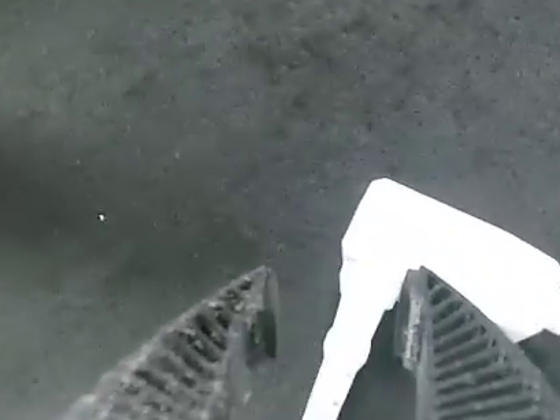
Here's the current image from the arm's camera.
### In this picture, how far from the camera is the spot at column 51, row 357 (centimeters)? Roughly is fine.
roughly 17 centimeters

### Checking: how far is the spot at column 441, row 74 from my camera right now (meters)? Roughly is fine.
roughly 0.19 meters

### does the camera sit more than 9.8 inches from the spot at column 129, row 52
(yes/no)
no

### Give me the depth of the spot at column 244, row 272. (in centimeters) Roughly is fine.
roughly 17 centimeters

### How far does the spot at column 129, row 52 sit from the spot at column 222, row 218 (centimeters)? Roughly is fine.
roughly 6 centimeters

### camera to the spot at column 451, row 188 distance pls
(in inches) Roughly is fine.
roughly 7 inches

